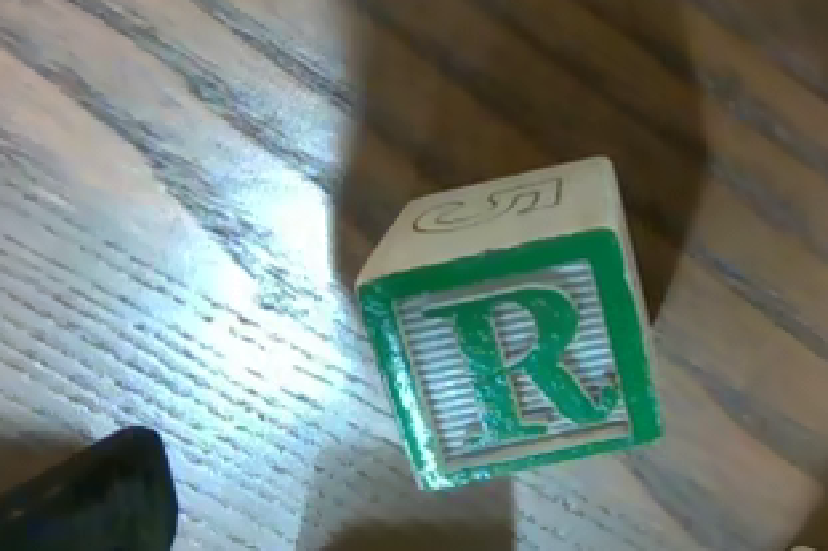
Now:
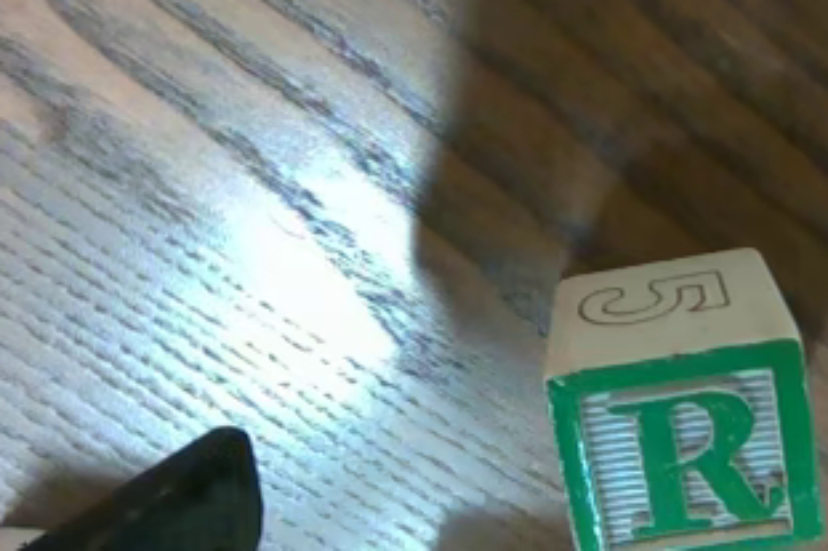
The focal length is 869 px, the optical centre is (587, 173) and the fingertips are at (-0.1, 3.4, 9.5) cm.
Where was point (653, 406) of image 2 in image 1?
[470, 307]
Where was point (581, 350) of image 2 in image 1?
[400, 255]
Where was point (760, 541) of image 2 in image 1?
[598, 445]
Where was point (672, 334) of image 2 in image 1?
[491, 233]
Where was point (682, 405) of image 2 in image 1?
[503, 306]
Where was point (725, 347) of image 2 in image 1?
[538, 240]
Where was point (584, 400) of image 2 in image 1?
[400, 306]
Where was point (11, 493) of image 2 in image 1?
out of view
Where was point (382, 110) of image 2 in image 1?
[209, 33]
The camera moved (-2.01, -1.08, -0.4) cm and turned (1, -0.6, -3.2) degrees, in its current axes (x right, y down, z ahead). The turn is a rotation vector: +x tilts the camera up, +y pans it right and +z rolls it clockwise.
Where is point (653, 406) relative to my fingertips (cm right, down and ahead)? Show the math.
Same point in image 1: (470, 307)
Lens distortion: small
Corrected for the turn = (470, 307) rotated by (-1, 0.6, 3.2) degrees = (471, 316)
Disparity in x = 471 - 653 = -182 px
Pixels from centre = 471 - 587 = -116 px
Depth = (focal length * move right - pixels from centre * move ahead) / disparity = (869 * (-2.01) - (-116) * (-0.4)) / (-182) = (-1746.69 - 46.4) / (-182) = -1793.09 / (-182) = 9.9 cm
Right of the camera = (x - centre x) * depth / focal length = (653 - 587) * 9.9 / 869 = 0.8 cm
Down from the camera = (y - centre y) * depth / focal length = (406 - 173) * 9.9 / 869 = 2.7 cm
From the fingertips = (right, down, depth) - fingertips = (0.8, 2.7, 9.9) - (-0.1, 3.4, 9.5) = (0.9, -0.7, 0.4) cm
Would the fingertips close on that exact spot? maybe
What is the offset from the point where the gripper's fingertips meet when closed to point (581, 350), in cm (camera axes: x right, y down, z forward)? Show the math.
Same point in image 1: (400, 255)
Lens distortion: small
Corrected for the turn = (400, 255) rotated by (-1, 0.6, 3.2) degrees = (404, 260)
Disparity in x = 404 - 581 = -177 px
Pixels from centre = 404 - 587 = -183 px
Depth = (focal length * move right - pixels from centre * move ahead) / disparity = (869 * (-2.01) - (-183) * (-0.4)) / (-177) = (-1746.69 - 73.2) / (-177) = -1819.89 / (-177) = 10.3 cm
Right of the camera = (x - centre x) * depth / focal length = (581 - 587) * 10.3 / 869 = -0.1 cm
Down from the camera = (y - centre y) * depth / focal length = (350 - 173) * 10.3 / 869 = 2.1 cm
From the fingertips = (right, down, depth) - fingertips = (-0.1, 2.1, 10.3) - (-0.1, 3.4, 9.5) = (0.0, -1.3, 0.8) cm
Would the fingertips close on that exact spot? maybe
